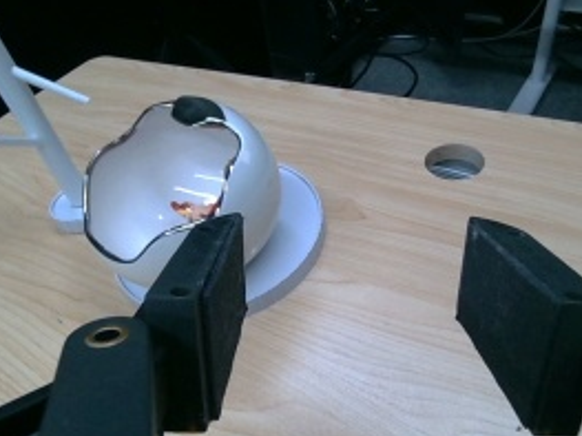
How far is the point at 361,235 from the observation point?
0.365 meters

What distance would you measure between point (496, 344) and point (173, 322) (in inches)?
2.36

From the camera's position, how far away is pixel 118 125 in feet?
1.826

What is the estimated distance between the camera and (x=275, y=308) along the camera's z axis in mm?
331

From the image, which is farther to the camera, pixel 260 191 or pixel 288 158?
pixel 288 158

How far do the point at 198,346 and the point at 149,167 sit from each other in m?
0.307

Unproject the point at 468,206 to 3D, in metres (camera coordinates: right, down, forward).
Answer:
(0.138, -0.008, 0.367)

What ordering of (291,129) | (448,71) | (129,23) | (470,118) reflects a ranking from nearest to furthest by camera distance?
(470,118) → (291,129) → (129,23) → (448,71)

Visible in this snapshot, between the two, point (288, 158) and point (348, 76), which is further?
point (348, 76)

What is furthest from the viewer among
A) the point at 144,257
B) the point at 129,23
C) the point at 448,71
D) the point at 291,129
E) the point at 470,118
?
the point at 448,71

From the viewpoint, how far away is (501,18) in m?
1.906

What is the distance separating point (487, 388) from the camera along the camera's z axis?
26.3 centimetres

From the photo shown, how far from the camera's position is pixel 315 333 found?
0.310 m

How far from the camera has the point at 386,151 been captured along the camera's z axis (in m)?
0.435

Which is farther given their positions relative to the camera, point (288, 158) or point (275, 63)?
point (275, 63)

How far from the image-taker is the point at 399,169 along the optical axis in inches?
16.27

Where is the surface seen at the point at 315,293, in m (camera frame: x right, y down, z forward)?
(0.017, 0.053, 0.334)

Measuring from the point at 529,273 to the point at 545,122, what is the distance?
404 mm

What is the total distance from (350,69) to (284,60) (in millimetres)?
261

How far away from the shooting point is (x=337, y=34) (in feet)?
5.743

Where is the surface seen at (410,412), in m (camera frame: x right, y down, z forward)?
(0.067, 0.109, 0.262)

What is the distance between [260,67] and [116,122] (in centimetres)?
139.4

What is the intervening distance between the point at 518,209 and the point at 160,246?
261 millimetres
